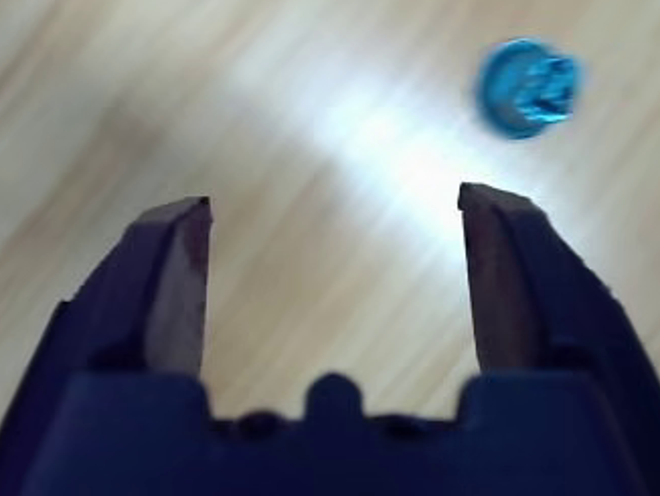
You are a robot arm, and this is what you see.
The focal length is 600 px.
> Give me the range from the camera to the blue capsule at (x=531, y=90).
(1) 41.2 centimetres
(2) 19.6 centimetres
2
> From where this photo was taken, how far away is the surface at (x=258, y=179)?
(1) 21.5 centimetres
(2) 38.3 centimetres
1
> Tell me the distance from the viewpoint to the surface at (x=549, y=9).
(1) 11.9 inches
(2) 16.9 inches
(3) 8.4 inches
3
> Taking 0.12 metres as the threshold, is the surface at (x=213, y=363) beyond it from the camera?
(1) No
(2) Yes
2
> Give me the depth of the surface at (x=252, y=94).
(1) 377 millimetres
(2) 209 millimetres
2
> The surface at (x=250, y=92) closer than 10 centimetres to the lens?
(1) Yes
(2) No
2
